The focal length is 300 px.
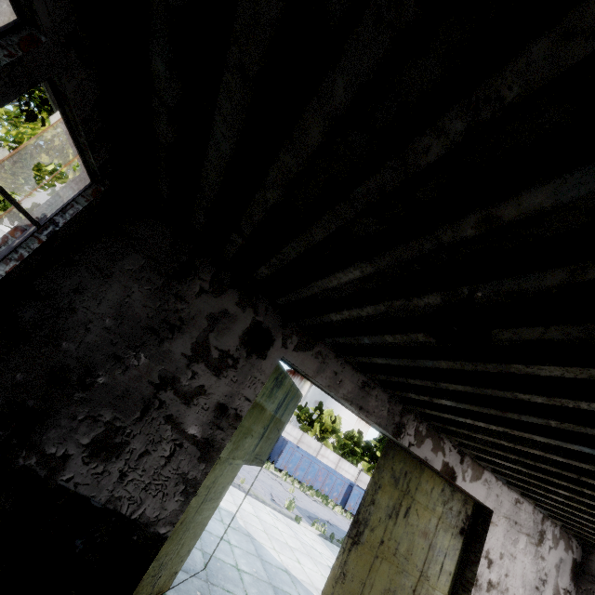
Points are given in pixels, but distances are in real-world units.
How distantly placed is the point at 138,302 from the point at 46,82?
8.10ft

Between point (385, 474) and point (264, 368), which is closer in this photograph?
point (264, 368)

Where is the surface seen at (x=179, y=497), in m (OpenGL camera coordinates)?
(-1.53, -2.61, -3.87)

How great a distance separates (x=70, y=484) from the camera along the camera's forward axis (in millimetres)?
3453

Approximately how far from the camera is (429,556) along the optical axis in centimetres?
559

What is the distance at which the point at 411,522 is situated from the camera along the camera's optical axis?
554 cm

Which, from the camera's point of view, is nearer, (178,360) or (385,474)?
(178,360)

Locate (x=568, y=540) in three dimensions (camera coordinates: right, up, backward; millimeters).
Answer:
(6192, -5554, -6797)

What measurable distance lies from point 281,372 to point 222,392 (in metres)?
1.37

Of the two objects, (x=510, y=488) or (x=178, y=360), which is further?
(x=510, y=488)

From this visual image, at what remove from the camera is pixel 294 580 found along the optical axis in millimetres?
8141

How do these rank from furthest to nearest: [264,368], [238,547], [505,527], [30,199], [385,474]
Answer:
1. [30,199]
2. [238,547]
3. [505,527]
4. [385,474]
5. [264,368]

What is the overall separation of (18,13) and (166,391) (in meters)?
3.70

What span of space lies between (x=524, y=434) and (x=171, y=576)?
5.61 metres

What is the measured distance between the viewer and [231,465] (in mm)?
5078

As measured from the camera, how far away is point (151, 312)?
4062 millimetres

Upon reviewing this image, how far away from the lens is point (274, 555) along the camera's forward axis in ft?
29.1

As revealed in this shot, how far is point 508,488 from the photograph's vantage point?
628 centimetres

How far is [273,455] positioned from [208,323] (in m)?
24.7

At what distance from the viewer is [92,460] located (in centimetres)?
357

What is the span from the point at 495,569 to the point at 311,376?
548 centimetres

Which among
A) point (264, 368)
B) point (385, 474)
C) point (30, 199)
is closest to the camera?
point (264, 368)

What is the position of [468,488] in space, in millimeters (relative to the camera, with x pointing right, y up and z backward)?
(3349, -3750, -5840)
